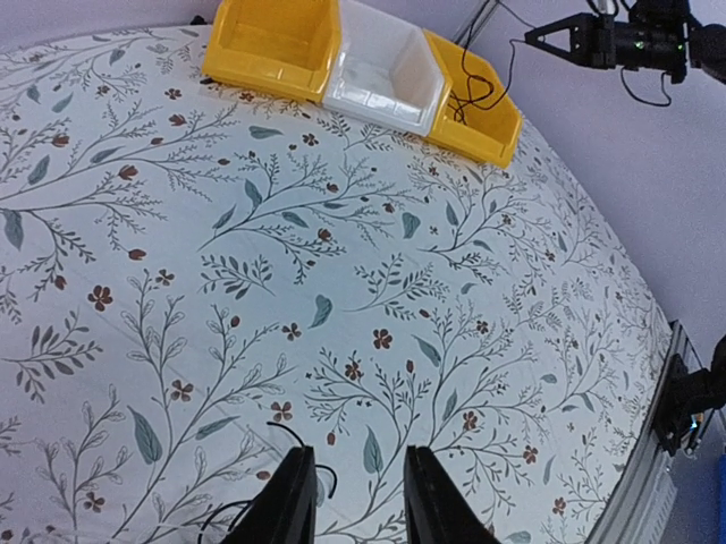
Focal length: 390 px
Q: Where along the depth axis is the surface at (96,372), counting from the camera? I need it in centimeters. Leave out the unit.
A: 18.5
Q: Give the depth of the surface at (551,281) relative to the camera. I need it in centimeters. Leave out the unit.
A: 41.5
Q: Give an estimate of the distance between the surface at (199,308) and the surface at (551,281). I need it in centimeters. Leave out the unit.
A: 37.5
Q: From the camera, how far is the surface at (199,308)? I need it in centimeters. Leave out the unit.
A: 23.4
Q: Say whether the surface at (238,484) sits closer to the lens than the surface at (410,156) does. True or false?
A: True.
Q: Tell me the distance from the camera to the surface at (263,150). I need it in centimeters. Leave out the unit.
A: 32.4
Q: Estimate the camera's range to the surface at (379,297). I need it in centimeters. Leave out the unit.
A: 29.9
Q: What's the straight distance from the surface at (410,156) over to the surface at (96,372)? I need it in centimeters. Leave out the unit.
A: 35.6
